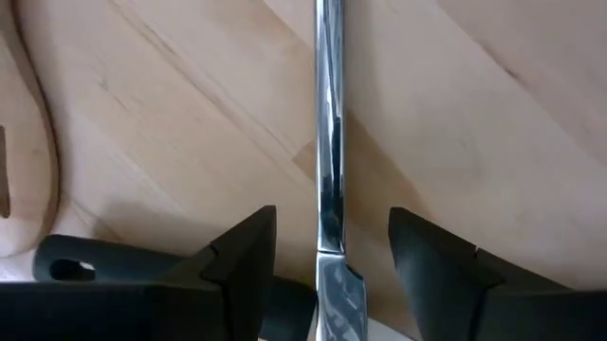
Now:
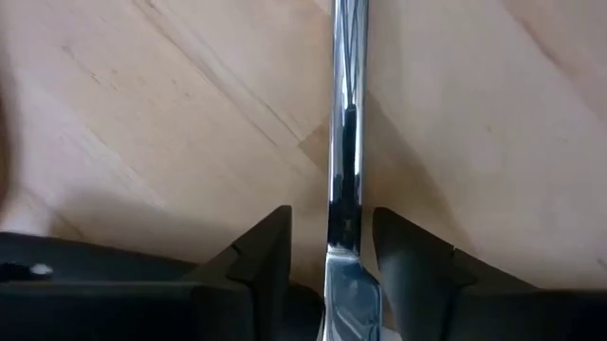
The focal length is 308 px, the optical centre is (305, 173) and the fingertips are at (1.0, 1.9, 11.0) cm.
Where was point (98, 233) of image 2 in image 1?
[131, 236]
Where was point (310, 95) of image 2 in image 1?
[300, 117]
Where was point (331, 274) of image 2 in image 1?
[321, 271]
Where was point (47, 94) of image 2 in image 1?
[90, 122]
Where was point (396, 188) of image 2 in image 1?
[380, 196]
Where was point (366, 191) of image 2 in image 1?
[353, 200]
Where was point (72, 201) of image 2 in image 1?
[109, 209]
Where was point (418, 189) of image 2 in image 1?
[400, 197]
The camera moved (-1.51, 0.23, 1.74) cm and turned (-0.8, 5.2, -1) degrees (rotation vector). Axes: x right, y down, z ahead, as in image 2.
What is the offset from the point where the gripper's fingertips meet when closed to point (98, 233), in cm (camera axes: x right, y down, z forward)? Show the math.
In image 1: (131, 236)
Lens distortion: small
Without the rotation = (131, 236) rotated by (0.8, -5.2, 1) degrees = (91, 232)
Disparity in x = 91 - 98 = -7 px, too small to triangulate
Estimated depth ~ 12.1 cm
Right of the camera ~ -8.3 cm
Down from the camera ~ 2.4 cm
Offset = (right, down, depth) - fingertips = (-8.3, 2.4, 12.1) - (1.0, 1.9, 11.0) = (-9.3, 0.5, 1.1) cm
If I closed now, would that point be between the fingertips? no
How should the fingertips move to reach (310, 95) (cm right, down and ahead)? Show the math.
In image 1: (300, 117)
Lens distortion: small
Without the rotation = (300, 117) rotated by (0.8, -5.2, 1) degrees = (273, 112)
Disparity in x = 273 - 310 = -37 px
Pixels from centre = 273 - 305 = -32 px
Depth = (focal length * move right - pixels from centre * move ahead) / disparity = (308 * (-1.51) - (-32) * 1.74) / (-37) = (-465.08 - (-55.68)) / (-37) = -409.4 / (-37) = 11.1 cm
Right of the camera = (x - centre x) * depth / focal length = (310 - 305) * 11.1 / 308 = 0.2 cm
Down from the camera = (y - centre y) * depth / focal length = (95 - 173) * 11.1 / 308 = -2.8 cm
Offset = (right, down, depth) - fingertips = (0.2, -2.8, 11.1) - (1.0, 1.9, 11.0) = (-0.8, -4.7, 0.1) cm
If I closed now, would that point be between the fingertips? no
